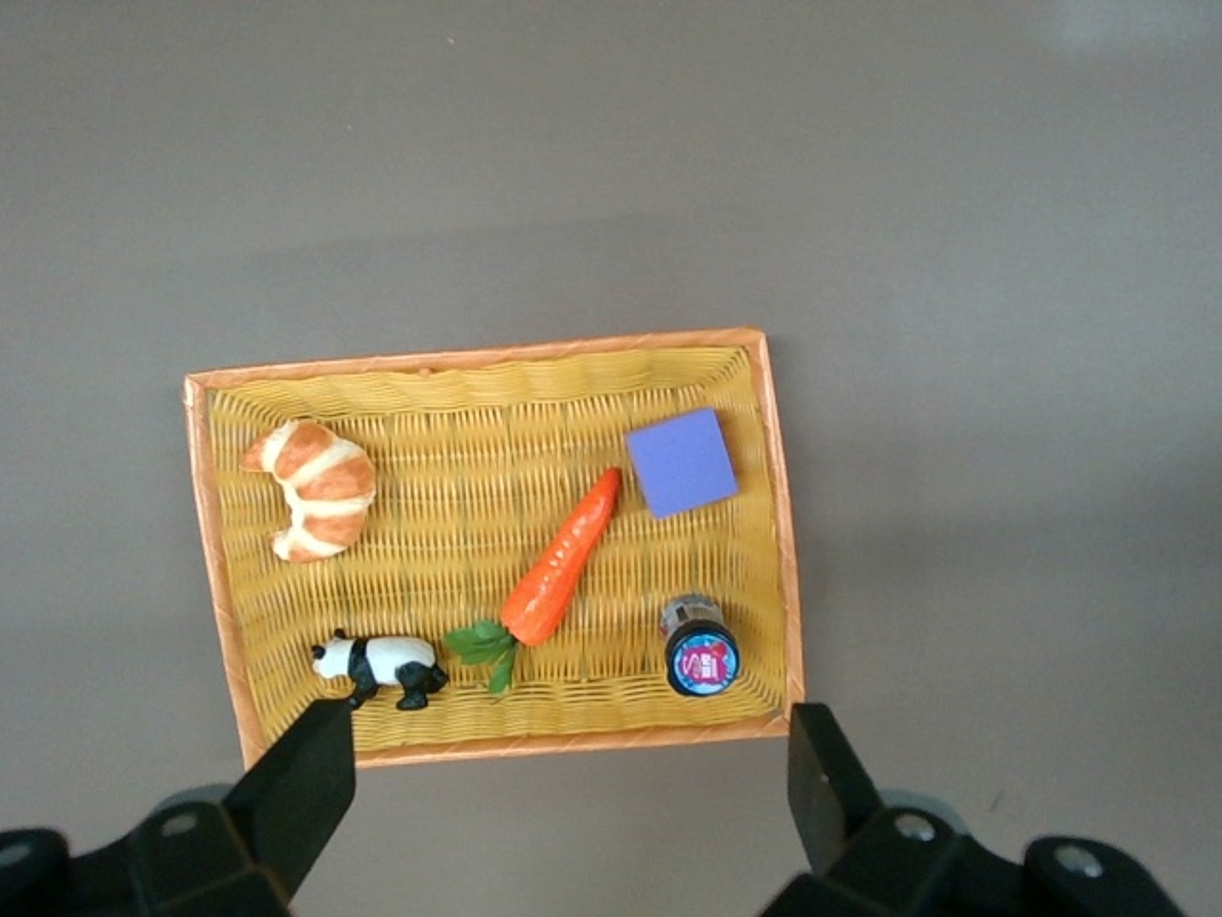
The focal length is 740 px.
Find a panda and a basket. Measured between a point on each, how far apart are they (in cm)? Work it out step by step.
Panda: at (371, 660), depth ≈ 53.5 cm
Basket: at (485, 444), depth ≈ 55.6 cm
Offset in the image plane ≈ 17.6 cm
Depth offset = 55.6 - 53.5 = 2.1 cm
Straight-line distance = sqrt(offset in the image plane^2 + depth offset^2) = sqrt(17.6^2 + 2.1^2) = 17.7 cm
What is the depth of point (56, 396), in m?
0.553
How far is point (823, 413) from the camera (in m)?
0.563
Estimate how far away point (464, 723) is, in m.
0.534
